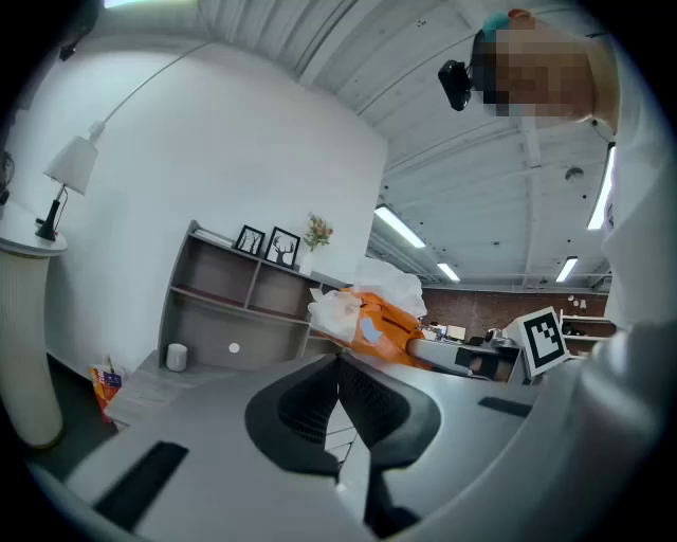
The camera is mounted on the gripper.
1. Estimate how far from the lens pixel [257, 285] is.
2.4 ft, roughly.
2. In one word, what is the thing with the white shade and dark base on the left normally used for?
Lighting
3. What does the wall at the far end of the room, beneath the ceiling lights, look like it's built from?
It seems to be made of reddish-brown brick.
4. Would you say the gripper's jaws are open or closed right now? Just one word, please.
Closed
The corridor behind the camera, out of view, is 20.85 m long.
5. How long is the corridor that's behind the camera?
20.85 m
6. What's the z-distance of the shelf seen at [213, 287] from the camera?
I'd estimate 2.0 ft.
